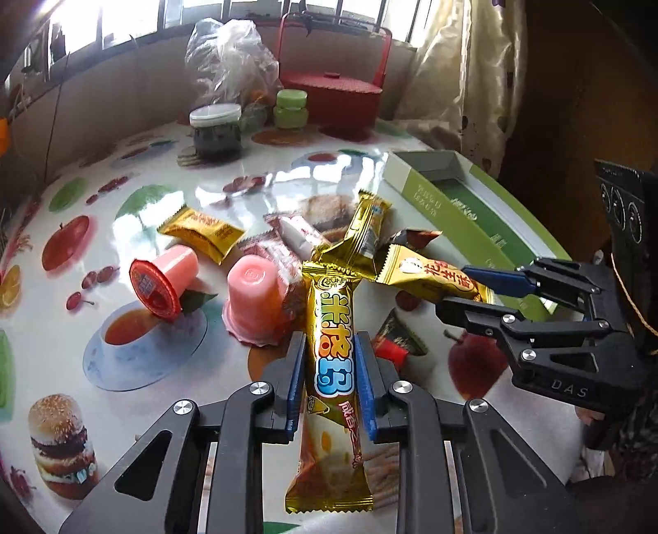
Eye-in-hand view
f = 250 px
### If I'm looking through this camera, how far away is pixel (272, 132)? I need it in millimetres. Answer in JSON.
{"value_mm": 348}

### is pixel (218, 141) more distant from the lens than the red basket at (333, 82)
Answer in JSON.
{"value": false}

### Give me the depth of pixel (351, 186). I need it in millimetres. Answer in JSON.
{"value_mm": 269}

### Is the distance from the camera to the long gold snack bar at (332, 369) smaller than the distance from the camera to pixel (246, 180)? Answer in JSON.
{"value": true}

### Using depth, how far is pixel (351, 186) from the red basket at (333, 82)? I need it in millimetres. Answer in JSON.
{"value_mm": 273}

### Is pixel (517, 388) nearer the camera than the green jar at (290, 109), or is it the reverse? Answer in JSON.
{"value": "pixel (517, 388)"}

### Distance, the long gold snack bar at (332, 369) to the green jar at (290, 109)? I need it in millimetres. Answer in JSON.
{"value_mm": 375}

